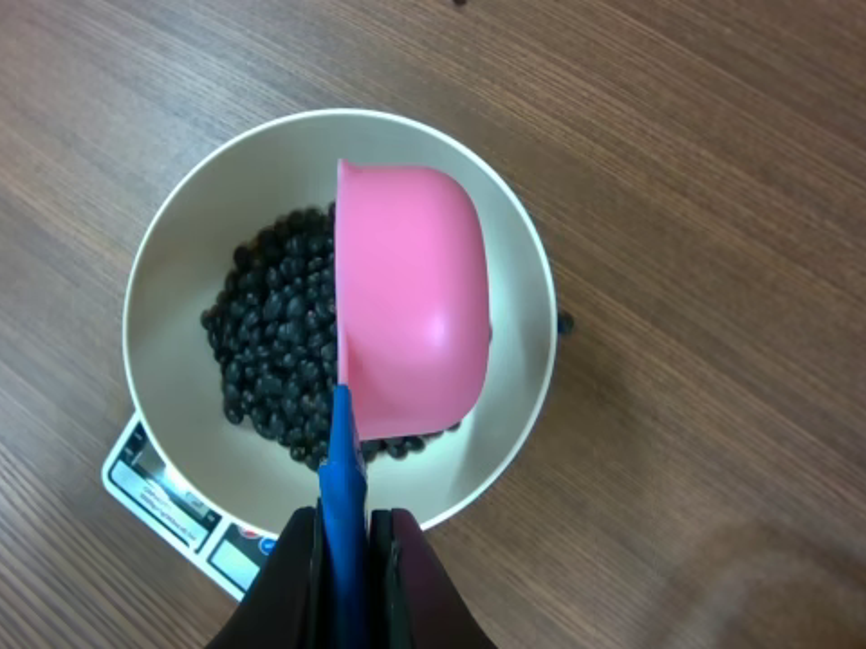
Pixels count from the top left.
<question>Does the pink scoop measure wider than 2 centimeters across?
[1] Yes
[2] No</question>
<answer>1</answer>
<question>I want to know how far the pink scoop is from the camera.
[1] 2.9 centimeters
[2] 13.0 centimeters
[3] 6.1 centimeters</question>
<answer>2</answer>
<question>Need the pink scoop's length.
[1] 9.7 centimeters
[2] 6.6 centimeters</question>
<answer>2</answer>
